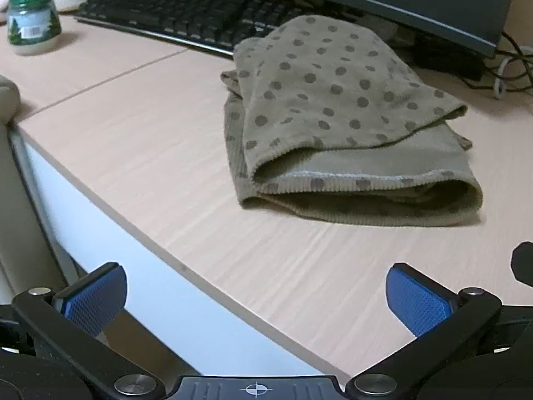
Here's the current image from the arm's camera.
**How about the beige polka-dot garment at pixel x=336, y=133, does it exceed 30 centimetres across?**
No

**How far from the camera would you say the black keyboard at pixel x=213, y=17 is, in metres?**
0.511 metres

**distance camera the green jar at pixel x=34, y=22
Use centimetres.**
46.2 centimetres

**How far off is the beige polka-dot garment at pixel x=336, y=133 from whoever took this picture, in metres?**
0.293 metres

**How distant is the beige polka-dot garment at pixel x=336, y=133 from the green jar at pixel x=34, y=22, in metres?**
0.426 metres

